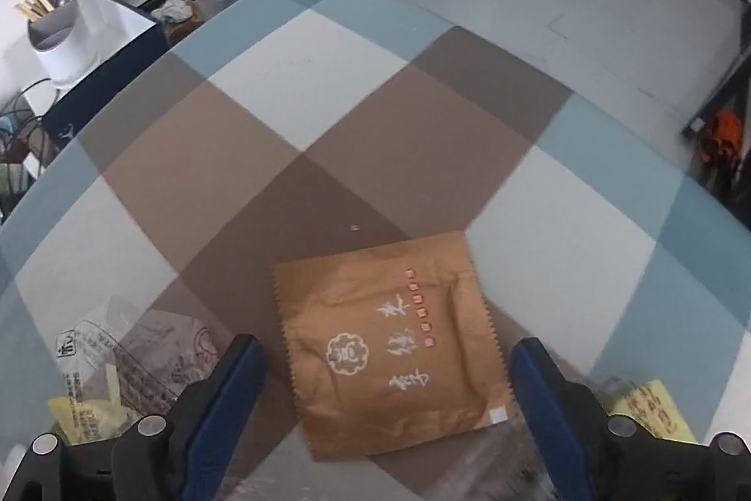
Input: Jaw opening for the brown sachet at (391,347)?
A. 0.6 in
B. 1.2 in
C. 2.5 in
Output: C
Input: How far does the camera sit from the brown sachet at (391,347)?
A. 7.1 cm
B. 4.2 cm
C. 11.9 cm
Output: C
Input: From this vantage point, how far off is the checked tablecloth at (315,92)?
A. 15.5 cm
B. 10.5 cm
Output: A
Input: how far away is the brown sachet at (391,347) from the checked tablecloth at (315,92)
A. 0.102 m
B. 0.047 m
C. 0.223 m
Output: A
